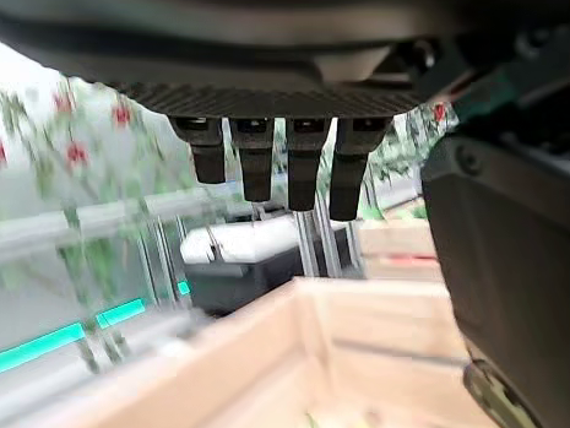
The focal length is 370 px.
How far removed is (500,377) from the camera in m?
0.080

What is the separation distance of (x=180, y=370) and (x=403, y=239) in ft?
1.613

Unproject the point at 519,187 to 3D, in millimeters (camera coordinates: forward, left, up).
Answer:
(62, -38, 4)

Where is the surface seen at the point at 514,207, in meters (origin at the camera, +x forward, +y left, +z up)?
(0.064, -0.038, 0.001)

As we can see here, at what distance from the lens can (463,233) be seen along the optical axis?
7.3 cm

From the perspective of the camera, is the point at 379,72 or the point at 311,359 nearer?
the point at 379,72

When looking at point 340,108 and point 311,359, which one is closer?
point 340,108

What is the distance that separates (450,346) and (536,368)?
0.894ft

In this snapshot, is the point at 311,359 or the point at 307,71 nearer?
the point at 307,71

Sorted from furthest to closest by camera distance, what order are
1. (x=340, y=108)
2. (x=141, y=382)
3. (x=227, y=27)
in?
(x=141, y=382)
(x=340, y=108)
(x=227, y=27)

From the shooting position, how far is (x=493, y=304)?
7.4 centimetres

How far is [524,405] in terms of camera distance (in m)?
0.077

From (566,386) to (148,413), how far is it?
298 millimetres

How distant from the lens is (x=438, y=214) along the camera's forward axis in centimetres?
7.7

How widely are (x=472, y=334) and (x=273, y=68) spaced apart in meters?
0.069

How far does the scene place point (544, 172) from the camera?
0.192 feet

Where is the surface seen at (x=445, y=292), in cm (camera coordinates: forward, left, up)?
(31.2, -13.3, -6.5)

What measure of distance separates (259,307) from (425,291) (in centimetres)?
16.2

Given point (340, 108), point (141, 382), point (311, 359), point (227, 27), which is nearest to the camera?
point (227, 27)

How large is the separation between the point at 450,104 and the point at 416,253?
0.643 metres

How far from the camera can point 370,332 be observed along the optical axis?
0.363 metres

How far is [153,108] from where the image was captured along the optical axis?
7.7 centimetres

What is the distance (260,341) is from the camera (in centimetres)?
36.9
